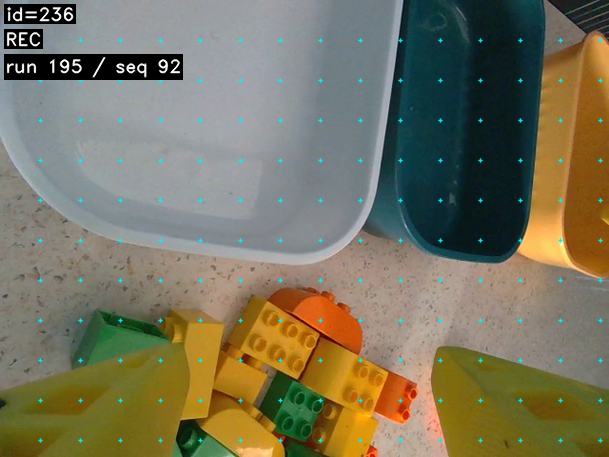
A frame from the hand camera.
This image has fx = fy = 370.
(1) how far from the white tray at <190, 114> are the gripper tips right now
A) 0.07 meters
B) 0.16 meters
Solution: B)
